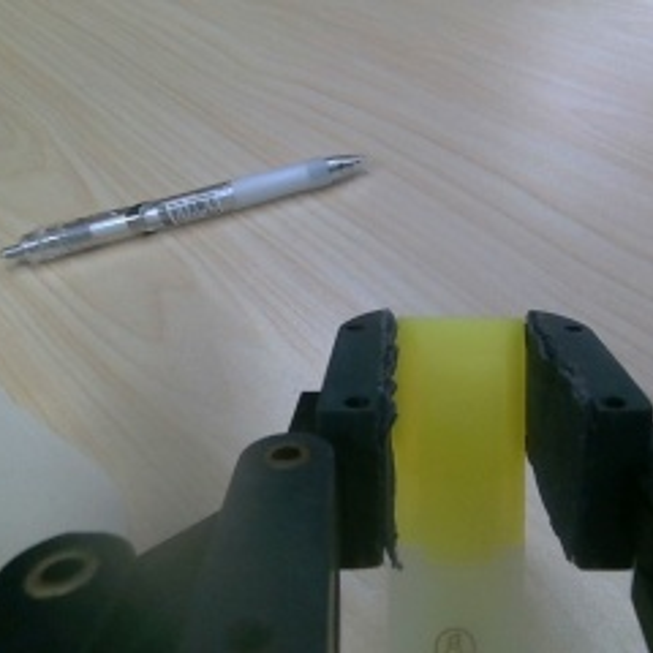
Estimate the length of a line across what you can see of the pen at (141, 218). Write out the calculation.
Physical size ≈ 14.6 cm
Edge pixels: (1, 255), (359, 163)
Apparent size = √((359 - 1)² + (255 - 163)²) = 370 px
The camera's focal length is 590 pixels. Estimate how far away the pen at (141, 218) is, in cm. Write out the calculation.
Distance = focal length × physical size / apparent size = 590 × 14.6 / 370 = 23.3 cm
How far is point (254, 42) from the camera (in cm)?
31.8
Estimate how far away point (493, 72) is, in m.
0.274
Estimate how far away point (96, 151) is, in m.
0.277
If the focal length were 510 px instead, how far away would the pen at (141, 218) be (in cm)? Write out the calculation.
Distance = focal length × physical size / apparent size = 510 × 14.6 / 370 = 20.1 cm
